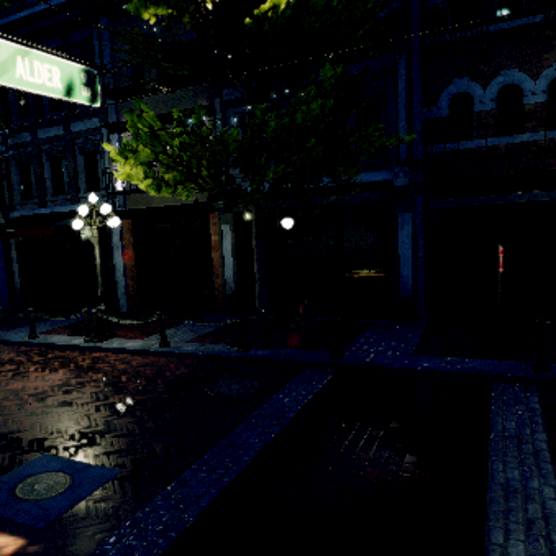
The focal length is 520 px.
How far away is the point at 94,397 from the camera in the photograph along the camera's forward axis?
8.82 metres

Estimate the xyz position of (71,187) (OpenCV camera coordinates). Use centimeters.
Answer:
(-736, -315, 1762)

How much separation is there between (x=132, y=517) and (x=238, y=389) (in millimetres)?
4065

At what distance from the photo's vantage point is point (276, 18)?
8.71 m

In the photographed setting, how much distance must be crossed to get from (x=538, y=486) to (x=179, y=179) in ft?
26.1

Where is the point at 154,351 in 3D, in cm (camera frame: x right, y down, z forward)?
(-286, 169, 1152)

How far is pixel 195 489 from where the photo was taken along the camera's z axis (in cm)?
567

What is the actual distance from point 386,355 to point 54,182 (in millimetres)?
13601

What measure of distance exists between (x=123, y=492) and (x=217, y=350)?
5.84m

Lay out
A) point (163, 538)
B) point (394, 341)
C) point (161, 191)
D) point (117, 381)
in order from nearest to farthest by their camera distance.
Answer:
point (163, 538) < point (117, 381) < point (161, 191) < point (394, 341)

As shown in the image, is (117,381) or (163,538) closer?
(163,538)

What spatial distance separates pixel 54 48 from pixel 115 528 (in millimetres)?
17539

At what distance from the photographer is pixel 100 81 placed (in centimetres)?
1667

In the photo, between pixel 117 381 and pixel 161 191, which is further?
pixel 161 191

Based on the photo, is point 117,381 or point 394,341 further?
point 394,341

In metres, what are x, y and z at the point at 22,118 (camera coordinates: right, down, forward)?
(-9.74, -5.98, 18.68)

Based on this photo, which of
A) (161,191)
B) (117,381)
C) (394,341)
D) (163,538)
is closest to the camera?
(163,538)

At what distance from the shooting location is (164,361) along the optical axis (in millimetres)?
11097

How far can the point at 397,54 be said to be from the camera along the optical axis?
13.3m

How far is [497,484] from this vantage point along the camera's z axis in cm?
583

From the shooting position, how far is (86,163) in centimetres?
1752

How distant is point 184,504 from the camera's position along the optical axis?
5.36 meters

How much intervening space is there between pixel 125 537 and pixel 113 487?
3.39 ft
